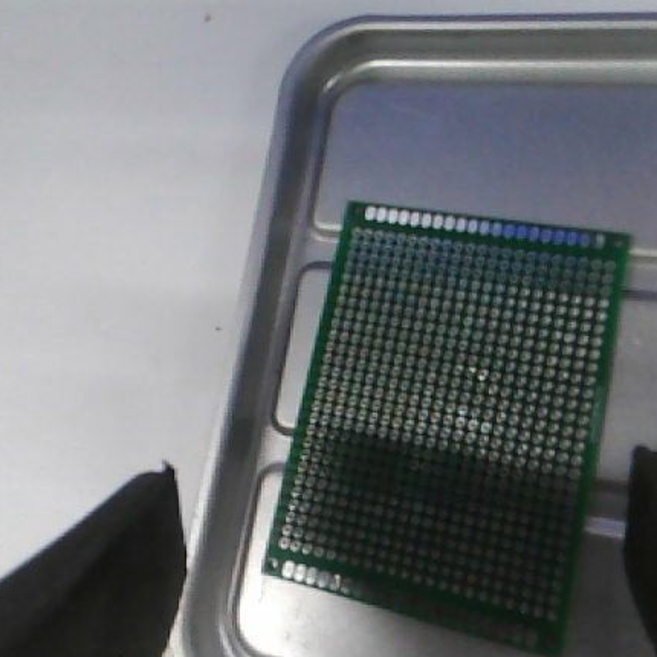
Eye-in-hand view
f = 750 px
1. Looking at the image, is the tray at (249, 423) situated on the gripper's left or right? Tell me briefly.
Confirmed: left.
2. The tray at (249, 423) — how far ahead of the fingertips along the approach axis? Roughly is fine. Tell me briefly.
Around 4 centimeters to go.
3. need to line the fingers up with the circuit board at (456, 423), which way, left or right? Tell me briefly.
Hmm, right.
